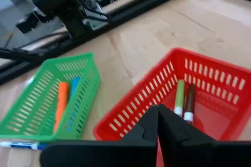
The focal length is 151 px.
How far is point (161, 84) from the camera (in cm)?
20.1
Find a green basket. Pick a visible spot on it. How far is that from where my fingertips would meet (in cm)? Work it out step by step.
Where the fingertips would meet: at (155, 109), depth ≈ 10.9 cm
Green basket: at (48, 99), depth ≈ 27.0 cm
Forward = object depth − fingertip depth = 27.0 − 10.9 = 16.1 cm
Right of the fingertips ≈ -17.8 cm
Down from the fingertips ≈ 1.0 cm
Straight-line distance = √(forward² + right² + down²) = √(16.1² + (-17.8)² + 1.0²) = 24.0 cm
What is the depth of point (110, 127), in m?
0.167
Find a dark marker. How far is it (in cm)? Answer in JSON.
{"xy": [190, 99], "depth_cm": 19.6}
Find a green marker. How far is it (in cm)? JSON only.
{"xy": [180, 97], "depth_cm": 20.1}
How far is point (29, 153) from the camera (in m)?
0.233
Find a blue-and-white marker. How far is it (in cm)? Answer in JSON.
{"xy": [19, 144], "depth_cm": 23.7}
